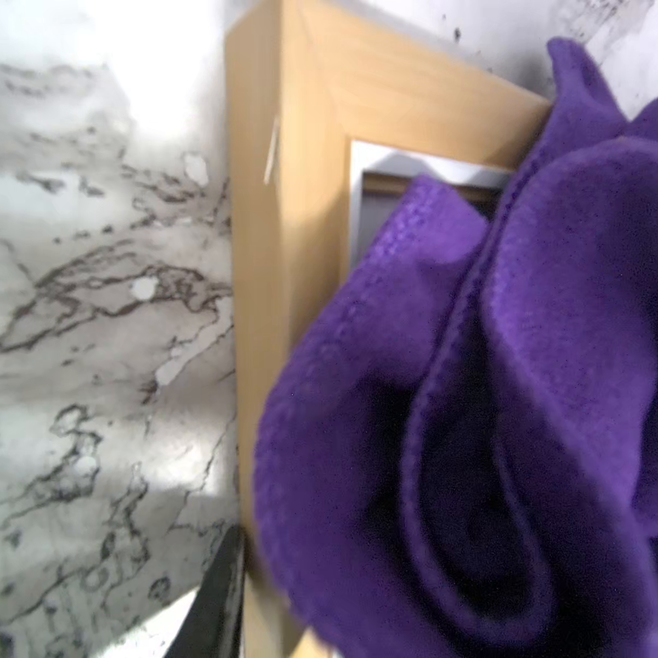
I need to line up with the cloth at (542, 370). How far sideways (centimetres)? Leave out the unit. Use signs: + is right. 5.4
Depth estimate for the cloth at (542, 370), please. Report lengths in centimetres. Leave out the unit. 7.5
